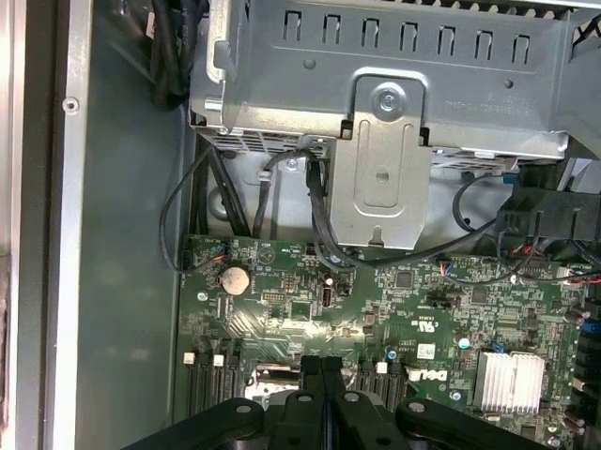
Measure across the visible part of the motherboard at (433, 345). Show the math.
True size ≈ 30.3 cm
Edges: (179, 326), (575, 356)
Size in pixels = √((575 − 179)² + (356 − 326)²) = 397 px
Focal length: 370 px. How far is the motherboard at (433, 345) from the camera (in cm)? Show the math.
Depth = focal length × true size ÷ size in pixels = 370 × 30.3 ÷ 397 = 28.2 cm
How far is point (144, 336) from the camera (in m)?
0.22
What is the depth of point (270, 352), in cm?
27.6
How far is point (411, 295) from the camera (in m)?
0.28
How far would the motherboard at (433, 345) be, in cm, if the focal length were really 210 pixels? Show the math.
Depth = focal length × true size ÷ size in pixels = 210 × 30.3 ÷ 397 = 16.0 cm
